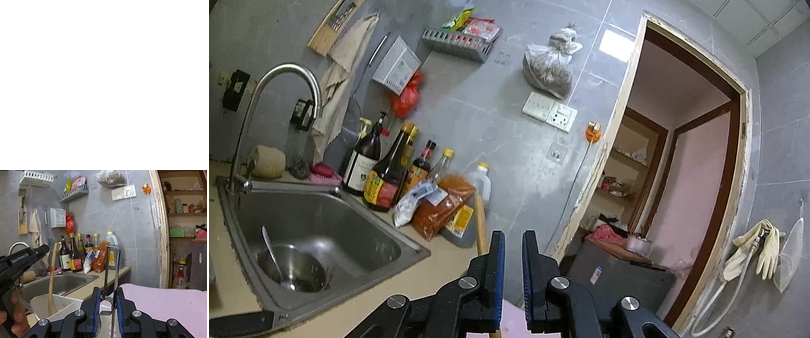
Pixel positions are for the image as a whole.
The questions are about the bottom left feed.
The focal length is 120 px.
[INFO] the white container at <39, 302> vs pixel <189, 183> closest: the white container at <39, 302>
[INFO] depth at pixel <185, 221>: 1545 millimeters
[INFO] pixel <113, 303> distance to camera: 113 millimeters
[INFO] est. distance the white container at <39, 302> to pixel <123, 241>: 672 millimeters
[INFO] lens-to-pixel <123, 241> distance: 782 millimeters
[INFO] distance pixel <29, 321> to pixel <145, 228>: 740 millimeters
